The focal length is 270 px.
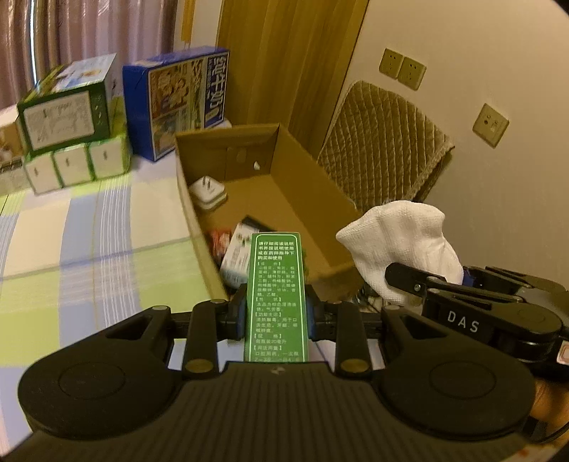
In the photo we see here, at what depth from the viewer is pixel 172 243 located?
426mm

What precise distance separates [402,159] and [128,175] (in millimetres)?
721

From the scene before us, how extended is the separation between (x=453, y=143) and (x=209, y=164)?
0.611 m

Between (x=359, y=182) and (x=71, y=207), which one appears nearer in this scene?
(x=71, y=207)

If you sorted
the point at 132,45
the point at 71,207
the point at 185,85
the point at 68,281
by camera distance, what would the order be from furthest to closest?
the point at 132,45 → the point at 185,85 → the point at 71,207 → the point at 68,281

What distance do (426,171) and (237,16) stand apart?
66.8cm

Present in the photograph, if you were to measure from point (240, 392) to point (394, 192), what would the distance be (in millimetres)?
786

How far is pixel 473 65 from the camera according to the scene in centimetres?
45.7

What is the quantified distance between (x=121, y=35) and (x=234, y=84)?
0.912 m

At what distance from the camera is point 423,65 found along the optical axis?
592 millimetres

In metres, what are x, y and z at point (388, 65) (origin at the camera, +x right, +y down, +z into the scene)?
(0.360, -0.523, 0.697)

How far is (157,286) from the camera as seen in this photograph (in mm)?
366

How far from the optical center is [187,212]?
1.315 ft

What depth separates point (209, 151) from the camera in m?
0.478

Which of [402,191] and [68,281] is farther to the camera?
[402,191]

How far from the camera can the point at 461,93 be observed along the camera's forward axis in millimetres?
523

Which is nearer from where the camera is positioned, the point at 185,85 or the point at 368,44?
the point at 185,85

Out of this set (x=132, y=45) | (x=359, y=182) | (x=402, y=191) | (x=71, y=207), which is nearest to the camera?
(x=71, y=207)

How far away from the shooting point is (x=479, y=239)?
590 mm

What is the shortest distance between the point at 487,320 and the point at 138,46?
64.32 inches

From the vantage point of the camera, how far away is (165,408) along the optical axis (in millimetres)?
43

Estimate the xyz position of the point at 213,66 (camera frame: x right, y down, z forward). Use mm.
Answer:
(-161, -395, 563)

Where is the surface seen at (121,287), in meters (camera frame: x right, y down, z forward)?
(-0.239, 0.095, 0.349)
